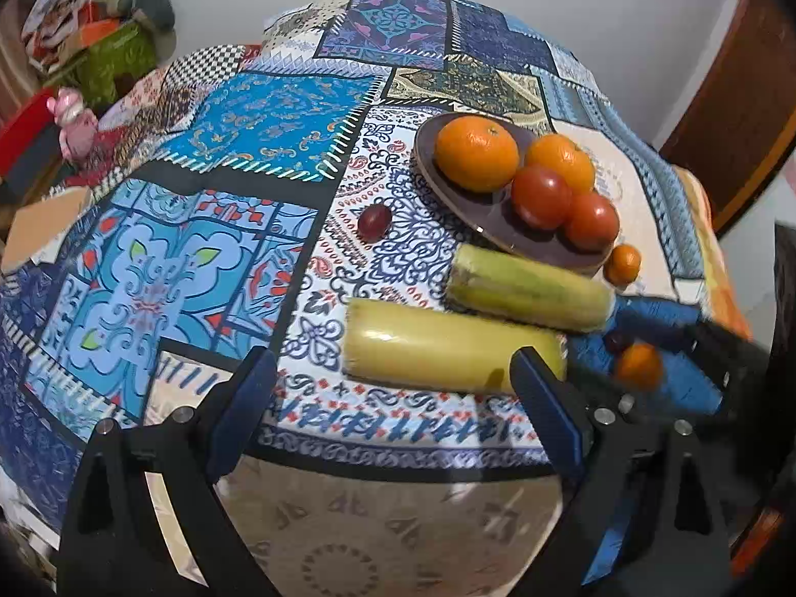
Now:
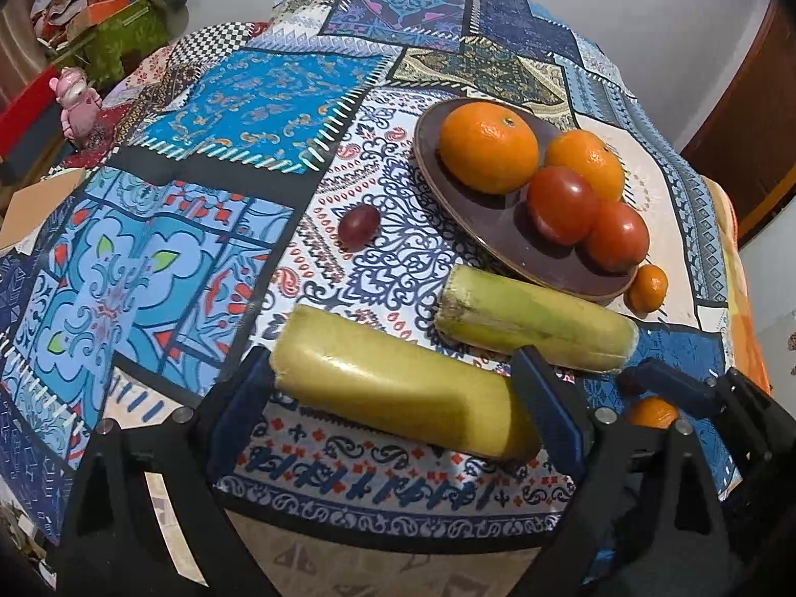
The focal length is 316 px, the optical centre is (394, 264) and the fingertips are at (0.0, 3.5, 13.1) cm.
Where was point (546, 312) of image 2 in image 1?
[536, 279]
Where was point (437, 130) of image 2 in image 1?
[432, 142]
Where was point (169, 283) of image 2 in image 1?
[214, 274]
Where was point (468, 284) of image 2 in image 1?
[471, 256]
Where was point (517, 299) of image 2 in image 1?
[512, 269]
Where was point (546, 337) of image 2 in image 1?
[536, 297]
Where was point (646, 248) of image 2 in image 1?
[618, 229]
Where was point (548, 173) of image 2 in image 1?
[528, 172]
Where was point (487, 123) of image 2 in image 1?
[475, 133]
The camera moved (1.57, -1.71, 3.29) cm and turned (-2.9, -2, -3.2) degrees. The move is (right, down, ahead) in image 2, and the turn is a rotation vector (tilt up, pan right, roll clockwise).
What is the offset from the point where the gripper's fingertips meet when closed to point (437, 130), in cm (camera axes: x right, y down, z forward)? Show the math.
In image 1: (432, 142)
Lens distortion: small
With the camera's turn undone = (432, 142) rotated by (2.9, 2, 3.2) degrees = (452, 125)
Parallax in x = 452 - 437 = 15 px
Pixels from centre = 452 - 394 = 58 px
Depth = (focal length · move right - pixels from centre · move ahead) / parallax = (316 · 1.57 - 58 · 3.29) / 15 = (496.12 - 190.82) / 15 = 305.3 / 15 = 20.4 cm
Right of the camera ≈ 3.0 cm
Down from the camera ≈ -9.3 cm
From the fingertips = (right, down, depth) - fingertips = (3.0, -9.3, 20.4) - (0.0, 3.5, 13.1) = (3.0, -12.8, 7.3) cm
Is that point where the fingertips would close? no
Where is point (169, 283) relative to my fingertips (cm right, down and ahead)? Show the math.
In image 1: (214, 274)
Lens distortion: too large to triangulate
Depth by eye ≈ 12.8 cm
Right of the camera ≈ -11.2 cm
Down from the camera ≈ 0.9 cm
From the fingertips = (right, down, depth) - fingertips = (-11.2, 0.9, 12.8) - (0.0, 3.5, 13.1) = (-11.2, -2.6, -0.3) cm
Is that point where the fingertips would close? no
